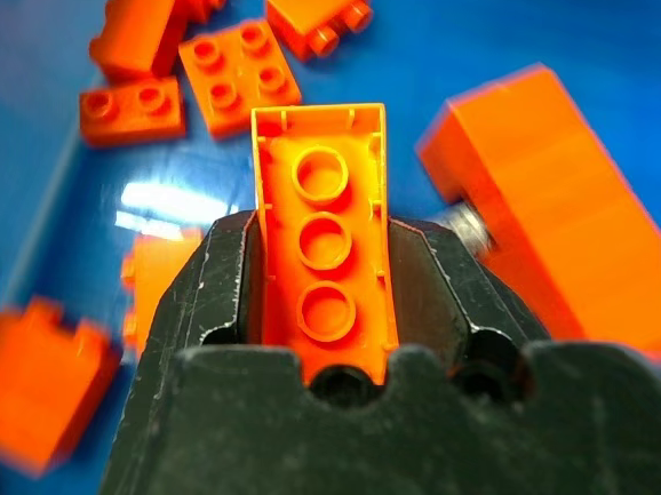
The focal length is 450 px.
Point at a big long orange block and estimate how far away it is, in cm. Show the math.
Position in the image: (512, 146)
Opposite edges: (470, 93), (640, 349)
Size in the image = √((640 - 470)² + (349 - 93)²) = 307 px
Actual size ≈ 6.7 cm
Distance = focal length × actual size / size in the image = 450 × 6.7 / 307 = 9.8 cm
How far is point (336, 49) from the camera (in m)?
0.16
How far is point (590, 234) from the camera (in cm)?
10.1
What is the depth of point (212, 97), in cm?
13.7
